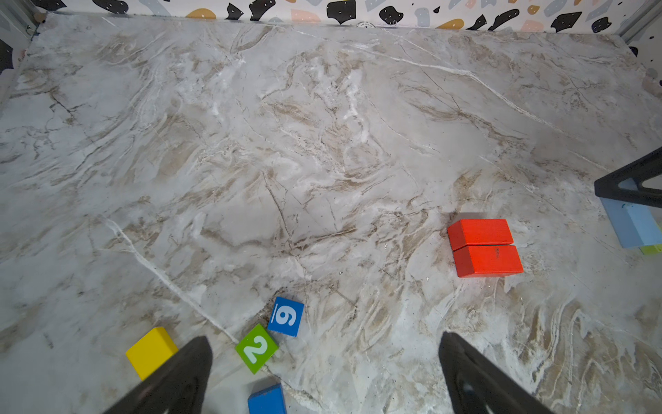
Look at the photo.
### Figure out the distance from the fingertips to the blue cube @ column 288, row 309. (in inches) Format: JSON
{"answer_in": 6.0}

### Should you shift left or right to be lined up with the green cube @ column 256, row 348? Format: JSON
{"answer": "left"}

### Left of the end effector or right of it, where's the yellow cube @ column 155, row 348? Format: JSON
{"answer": "left"}

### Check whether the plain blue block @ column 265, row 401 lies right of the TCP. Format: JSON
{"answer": false}

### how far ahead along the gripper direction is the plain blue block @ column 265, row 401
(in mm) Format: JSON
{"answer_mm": 57}

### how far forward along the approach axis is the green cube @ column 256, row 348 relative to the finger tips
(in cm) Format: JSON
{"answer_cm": 8.6}

